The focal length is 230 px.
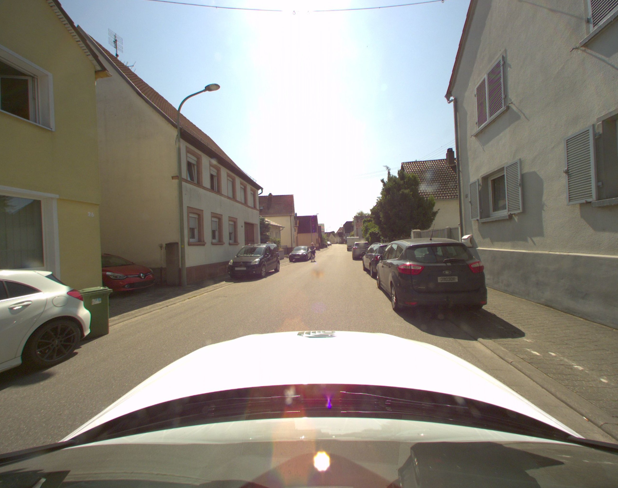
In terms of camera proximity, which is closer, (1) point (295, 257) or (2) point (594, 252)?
(2) point (594, 252)

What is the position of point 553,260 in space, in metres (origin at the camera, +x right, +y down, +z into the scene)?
(4.69, 0.30, 4.39)

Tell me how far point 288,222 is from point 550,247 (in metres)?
36.2

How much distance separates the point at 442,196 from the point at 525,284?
47.3 ft

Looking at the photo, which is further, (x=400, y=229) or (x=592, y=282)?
(x=400, y=229)

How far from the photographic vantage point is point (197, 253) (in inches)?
441

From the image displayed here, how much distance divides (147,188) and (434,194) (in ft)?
61.3

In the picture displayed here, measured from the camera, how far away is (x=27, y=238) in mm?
5407

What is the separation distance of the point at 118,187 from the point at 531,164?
47.0 ft

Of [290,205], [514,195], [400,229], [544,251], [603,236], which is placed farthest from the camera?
[290,205]

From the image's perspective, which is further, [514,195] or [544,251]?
[514,195]

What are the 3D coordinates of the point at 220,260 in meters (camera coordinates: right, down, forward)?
(-5.00, 0.90, 13.19)

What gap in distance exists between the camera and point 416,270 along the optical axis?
4.34m

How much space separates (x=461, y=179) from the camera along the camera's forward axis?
26.0 ft

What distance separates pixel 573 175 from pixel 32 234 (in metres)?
11.1

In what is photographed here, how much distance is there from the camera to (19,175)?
4938 millimetres

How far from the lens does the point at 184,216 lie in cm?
1035

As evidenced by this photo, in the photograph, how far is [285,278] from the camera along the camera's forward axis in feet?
36.8

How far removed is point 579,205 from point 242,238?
15383 millimetres

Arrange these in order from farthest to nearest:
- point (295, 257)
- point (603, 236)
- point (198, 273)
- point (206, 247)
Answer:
point (295, 257) → point (206, 247) → point (198, 273) → point (603, 236)

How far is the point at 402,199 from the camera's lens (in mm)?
16825

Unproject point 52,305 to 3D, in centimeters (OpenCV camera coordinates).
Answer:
(-370, 87, 342)

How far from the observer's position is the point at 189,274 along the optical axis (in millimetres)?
10474
